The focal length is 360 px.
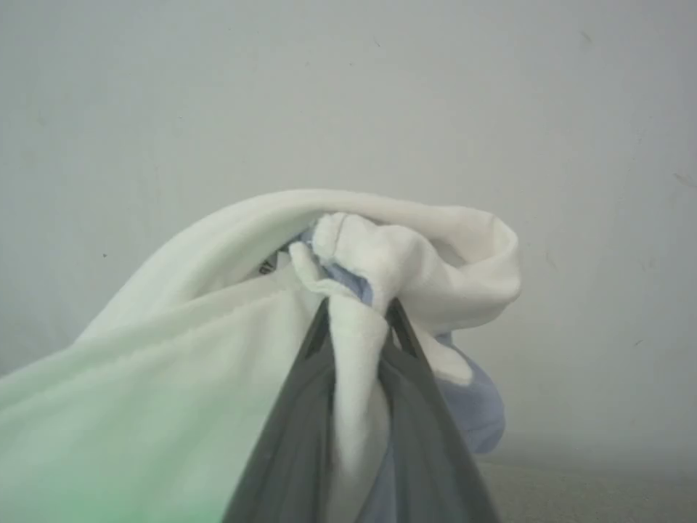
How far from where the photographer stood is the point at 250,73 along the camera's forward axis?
406 millimetres

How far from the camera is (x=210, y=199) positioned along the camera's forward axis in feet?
1.611

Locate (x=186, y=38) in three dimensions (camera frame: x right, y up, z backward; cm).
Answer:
(-17.9, 24.8, -39.6)

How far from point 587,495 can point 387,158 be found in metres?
0.440

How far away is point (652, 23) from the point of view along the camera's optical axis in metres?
0.281

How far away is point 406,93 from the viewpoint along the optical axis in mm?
380

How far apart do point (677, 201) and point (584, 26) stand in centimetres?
19.4

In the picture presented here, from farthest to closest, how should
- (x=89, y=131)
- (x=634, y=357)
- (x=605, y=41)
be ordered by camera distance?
1. (x=89, y=131)
2. (x=634, y=357)
3. (x=605, y=41)

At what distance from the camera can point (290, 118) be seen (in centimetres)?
42.3

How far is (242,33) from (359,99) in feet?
0.464

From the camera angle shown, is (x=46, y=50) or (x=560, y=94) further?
(x=46, y=50)

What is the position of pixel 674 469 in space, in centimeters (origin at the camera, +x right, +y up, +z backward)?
(44.3, -28.5, -44.5)

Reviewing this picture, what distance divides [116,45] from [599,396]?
28.95 inches

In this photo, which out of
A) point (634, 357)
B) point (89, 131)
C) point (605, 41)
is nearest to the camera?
point (605, 41)

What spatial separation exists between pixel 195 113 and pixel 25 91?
0.250 m

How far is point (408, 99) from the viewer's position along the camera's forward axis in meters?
0.381

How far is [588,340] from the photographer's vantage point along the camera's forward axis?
16.31 inches

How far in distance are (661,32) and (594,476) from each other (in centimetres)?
56.5

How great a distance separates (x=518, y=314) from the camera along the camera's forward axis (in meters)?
0.432

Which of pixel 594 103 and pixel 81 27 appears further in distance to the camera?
pixel 81 27

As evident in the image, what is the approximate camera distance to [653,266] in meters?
0.357

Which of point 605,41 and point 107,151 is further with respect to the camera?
point 107,151

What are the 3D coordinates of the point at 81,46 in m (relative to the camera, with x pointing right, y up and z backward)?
(-0.323, 0.260, -0.432)
